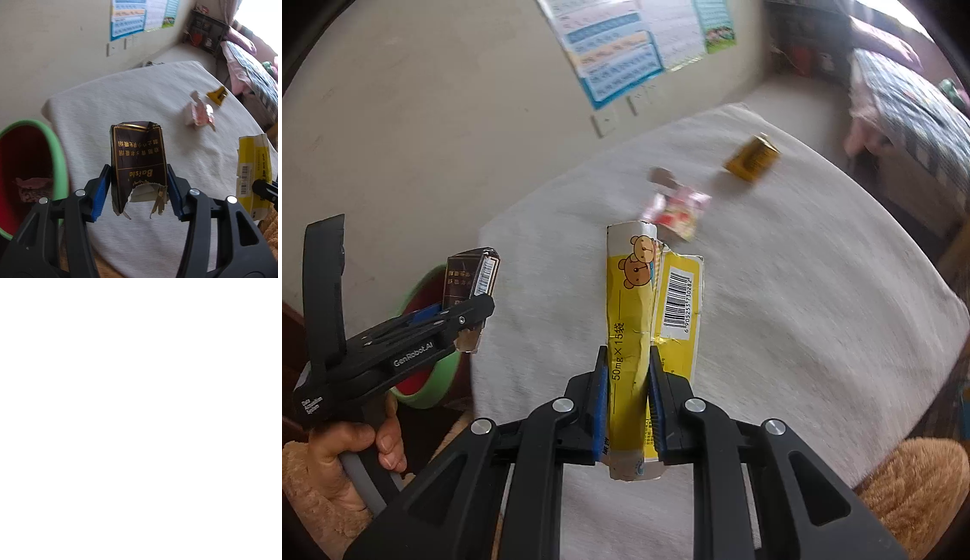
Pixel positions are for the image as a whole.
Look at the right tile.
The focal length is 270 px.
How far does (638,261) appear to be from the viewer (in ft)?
0.330

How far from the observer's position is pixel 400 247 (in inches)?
18.17

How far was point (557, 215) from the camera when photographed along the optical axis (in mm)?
368

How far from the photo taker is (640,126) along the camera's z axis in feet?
2.780

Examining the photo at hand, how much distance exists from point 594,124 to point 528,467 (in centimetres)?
87.6

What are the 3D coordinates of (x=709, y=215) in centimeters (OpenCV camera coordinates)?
(9.5, -8.5, 28.1)

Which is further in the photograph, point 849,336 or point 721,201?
point 721,201

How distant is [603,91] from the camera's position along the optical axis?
0.665m

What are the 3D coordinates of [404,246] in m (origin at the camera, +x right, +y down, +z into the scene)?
(-0.542, -0.109, 0.470)

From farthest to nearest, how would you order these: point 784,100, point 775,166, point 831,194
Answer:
1. point 784,100
2. point 775,166
3. point 831,194

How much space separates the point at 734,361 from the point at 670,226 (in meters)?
0.139

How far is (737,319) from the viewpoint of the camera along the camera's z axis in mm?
216

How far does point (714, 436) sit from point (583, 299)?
23.0 cm

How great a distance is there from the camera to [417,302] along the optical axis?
0.387 m

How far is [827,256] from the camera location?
21.0cm

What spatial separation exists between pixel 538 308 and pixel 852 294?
1.111 ft

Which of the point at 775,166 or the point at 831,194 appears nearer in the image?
the point at 831,194
